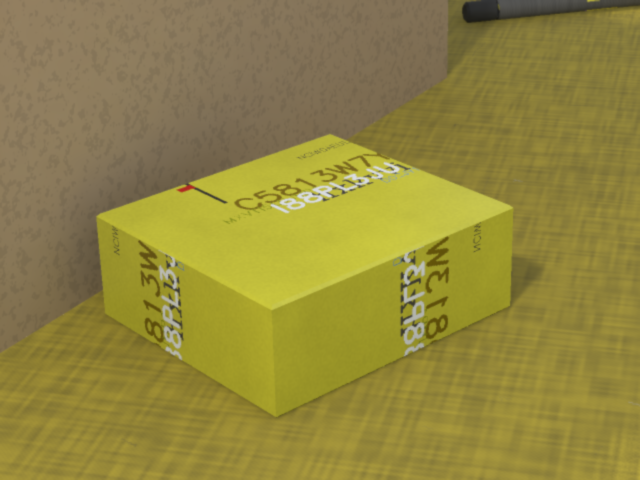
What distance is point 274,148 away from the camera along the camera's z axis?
49.1 centimetres

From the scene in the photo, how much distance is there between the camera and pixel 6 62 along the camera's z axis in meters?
0.379

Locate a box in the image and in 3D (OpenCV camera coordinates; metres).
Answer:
[305,268], at (-0.003, 0.007, 0.372)

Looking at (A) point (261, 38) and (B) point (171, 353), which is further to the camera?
(A) point (261, 38)

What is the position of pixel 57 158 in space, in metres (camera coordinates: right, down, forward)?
(-0.068, -0.021, 0.403)

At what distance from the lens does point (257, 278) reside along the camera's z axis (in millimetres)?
368

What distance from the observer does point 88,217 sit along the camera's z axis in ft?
1.374

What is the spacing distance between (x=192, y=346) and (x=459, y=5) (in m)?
0.319

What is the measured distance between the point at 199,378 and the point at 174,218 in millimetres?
43

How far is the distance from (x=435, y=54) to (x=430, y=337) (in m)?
0.197

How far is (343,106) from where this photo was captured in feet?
1.712

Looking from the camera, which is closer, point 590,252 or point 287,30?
point 590,252

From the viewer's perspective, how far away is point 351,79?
0.522 m

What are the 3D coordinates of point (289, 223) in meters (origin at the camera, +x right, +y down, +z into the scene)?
(-0.008, -0.004, 0.396)

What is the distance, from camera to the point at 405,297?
385mm

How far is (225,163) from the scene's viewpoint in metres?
0.469
